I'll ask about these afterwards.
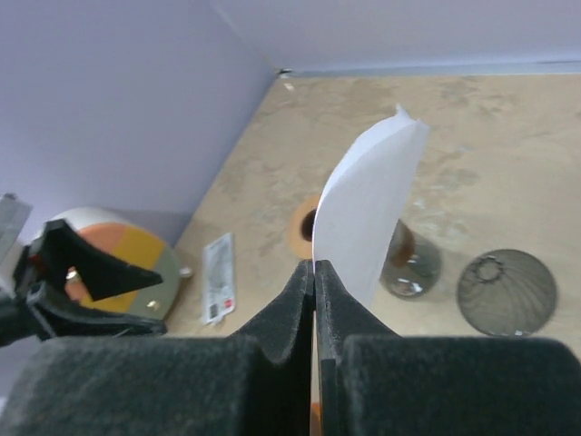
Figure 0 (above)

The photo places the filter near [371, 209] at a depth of one hundred sixty-one millimetres.
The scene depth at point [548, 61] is five hundred fifty-one millimetres.
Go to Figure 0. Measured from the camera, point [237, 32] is nine hundred forty-nine millimetres away.
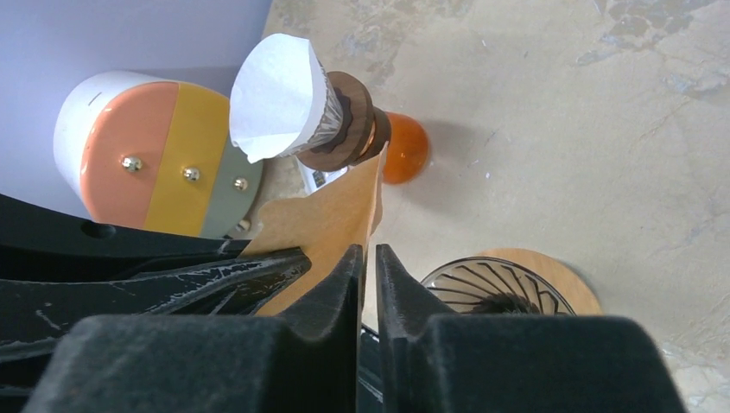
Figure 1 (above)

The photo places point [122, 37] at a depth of five hundred fifty-six millimetres.
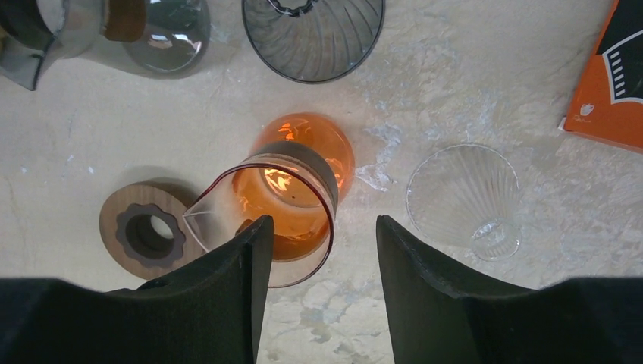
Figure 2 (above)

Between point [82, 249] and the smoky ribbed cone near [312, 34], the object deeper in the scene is point [82, 249].
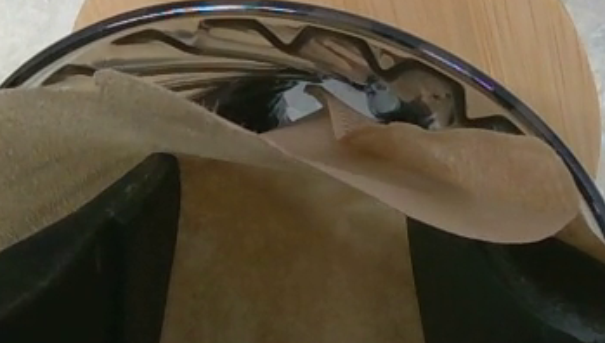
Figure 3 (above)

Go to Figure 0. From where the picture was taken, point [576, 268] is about four hundred nine millimetres away.
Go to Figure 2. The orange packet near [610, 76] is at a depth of two hundred twenty-one millimetres.
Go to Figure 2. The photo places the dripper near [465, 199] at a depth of two hundred eighty-nine millimetres.
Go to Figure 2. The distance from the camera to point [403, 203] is two hundred ninety-five millimetres.
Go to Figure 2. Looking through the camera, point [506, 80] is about two hundred fifty-four millimetres away.
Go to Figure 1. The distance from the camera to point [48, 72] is five hundred eight millimetres.
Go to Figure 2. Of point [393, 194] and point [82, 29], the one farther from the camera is point [393, 194].
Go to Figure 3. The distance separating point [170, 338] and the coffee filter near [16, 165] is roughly forty-three millimetres.
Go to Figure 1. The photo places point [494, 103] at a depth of four hundred twenty-one millimetres.
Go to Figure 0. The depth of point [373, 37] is seven hundred twenty-five millimetres.
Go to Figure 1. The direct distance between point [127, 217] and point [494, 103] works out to four hundred sixty-eight millimetres.
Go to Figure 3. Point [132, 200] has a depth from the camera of one hundred seventeen millimetres.
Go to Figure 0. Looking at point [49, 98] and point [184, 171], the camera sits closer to point [49, 98].
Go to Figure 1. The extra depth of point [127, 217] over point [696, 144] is one hundred sixty-one millimetres.
